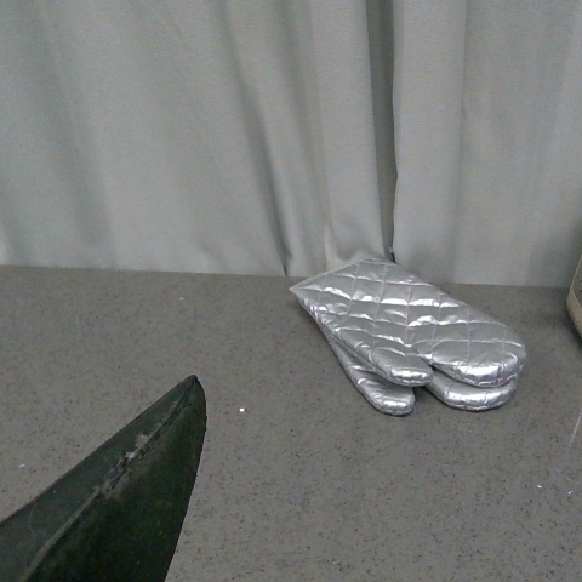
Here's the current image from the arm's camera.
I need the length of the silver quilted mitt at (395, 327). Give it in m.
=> about 0.275m
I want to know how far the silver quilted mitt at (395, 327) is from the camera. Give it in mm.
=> about 535mm
